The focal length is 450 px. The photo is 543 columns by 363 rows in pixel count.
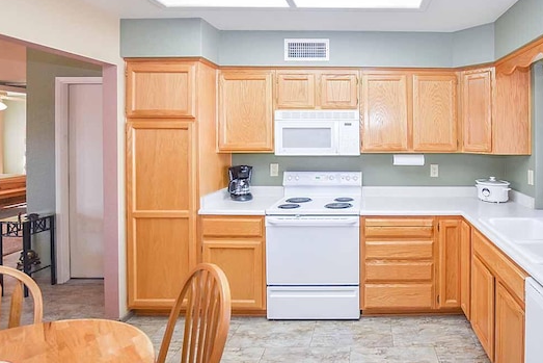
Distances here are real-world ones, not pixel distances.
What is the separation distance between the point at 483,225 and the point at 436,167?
4.31 feet

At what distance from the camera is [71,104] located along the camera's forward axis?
4.48m

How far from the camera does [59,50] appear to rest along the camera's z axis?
9.19 ft

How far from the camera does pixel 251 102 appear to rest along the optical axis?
376 cm

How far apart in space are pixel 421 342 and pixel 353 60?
2214 mm

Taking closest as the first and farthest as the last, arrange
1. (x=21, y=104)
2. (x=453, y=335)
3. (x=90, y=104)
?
(x=453, y=335)
(x=90, y=104)
(x=21, y=104)

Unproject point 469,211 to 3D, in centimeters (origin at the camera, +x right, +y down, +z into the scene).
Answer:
(144, 22, 325)

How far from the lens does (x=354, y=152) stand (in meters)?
3.74

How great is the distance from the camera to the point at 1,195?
8.34 metres

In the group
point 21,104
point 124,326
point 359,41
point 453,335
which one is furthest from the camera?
point 21,104

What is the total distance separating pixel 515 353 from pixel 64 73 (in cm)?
431

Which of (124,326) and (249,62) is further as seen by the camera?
(249,62)

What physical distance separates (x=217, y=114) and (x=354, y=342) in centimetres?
207

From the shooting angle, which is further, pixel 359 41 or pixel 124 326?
pixel 359 41

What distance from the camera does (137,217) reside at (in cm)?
345

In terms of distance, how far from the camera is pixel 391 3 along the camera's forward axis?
3051 mm

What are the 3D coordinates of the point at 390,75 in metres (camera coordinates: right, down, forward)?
(0.99, -0.87, 3.73)

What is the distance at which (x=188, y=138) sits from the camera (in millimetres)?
3389

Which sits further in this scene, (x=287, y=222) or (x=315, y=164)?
(x=315, y=164)

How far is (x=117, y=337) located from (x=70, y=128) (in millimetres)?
3488

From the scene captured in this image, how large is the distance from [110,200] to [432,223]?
94.7 inches

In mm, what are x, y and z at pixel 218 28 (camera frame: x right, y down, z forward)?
(-419, -1212, 3638)

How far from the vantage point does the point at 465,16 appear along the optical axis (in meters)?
3.23
